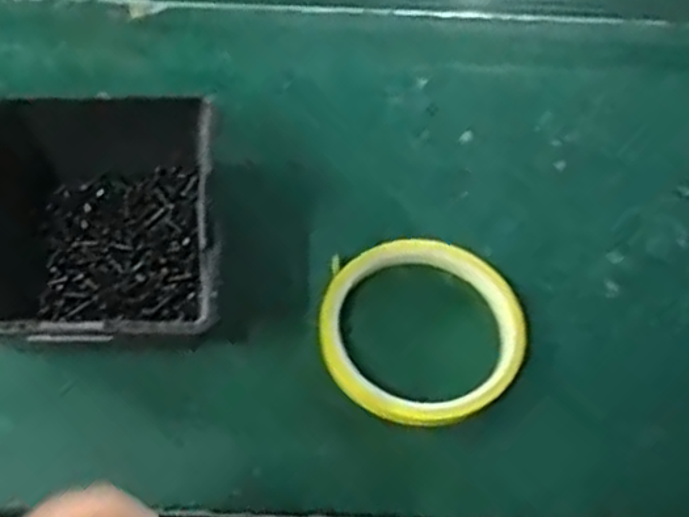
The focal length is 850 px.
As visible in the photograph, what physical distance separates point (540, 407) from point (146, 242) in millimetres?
204

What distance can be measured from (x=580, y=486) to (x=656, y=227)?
0.467 feet

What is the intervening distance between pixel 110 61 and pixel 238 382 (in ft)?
0.647

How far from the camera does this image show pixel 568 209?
450 mm

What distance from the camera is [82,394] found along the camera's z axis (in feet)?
1.260

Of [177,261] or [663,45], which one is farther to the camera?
[663,45]

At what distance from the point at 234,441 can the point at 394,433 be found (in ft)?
0.243

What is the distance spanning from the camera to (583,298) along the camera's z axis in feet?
1.396

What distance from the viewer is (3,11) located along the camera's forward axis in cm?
47.4

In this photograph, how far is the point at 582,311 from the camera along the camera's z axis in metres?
0.422

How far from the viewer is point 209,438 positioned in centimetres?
38.4

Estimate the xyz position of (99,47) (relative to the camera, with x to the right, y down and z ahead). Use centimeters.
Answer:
(-13.7, -11.7, 47.2)

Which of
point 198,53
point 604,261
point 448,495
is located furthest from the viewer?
point 198,53

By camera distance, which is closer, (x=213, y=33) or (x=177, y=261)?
(x=177, y=261)

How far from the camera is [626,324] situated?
416 mm

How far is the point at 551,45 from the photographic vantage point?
1.611 feet

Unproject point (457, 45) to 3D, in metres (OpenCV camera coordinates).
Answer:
(0.063, -0.120, 0.488)

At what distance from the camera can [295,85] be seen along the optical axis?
1.551ft

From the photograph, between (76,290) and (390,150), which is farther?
(390,150)

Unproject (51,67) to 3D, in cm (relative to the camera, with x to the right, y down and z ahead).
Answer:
(-15.9, -10.4, 45.8)

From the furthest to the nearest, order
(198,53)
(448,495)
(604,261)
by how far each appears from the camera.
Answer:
(198,53)
(604,261)
(448,495)

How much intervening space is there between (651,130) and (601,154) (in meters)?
0.033

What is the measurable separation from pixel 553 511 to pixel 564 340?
0.268ft
